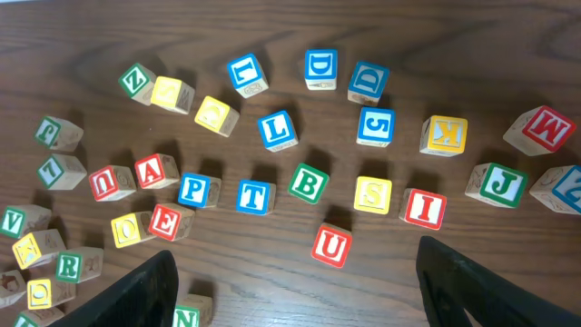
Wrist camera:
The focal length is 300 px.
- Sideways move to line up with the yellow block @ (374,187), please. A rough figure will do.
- right 8 centimetres
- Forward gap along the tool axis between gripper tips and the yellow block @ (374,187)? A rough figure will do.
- 16 centimetres
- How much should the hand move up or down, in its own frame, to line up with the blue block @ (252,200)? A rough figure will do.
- down 8 centimetres
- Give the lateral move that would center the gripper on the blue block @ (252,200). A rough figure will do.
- left 3 centimetres
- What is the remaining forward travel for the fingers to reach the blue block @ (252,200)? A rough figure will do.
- 17 centimetres
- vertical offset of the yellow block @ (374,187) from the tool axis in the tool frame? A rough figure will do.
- down 6 centimetres
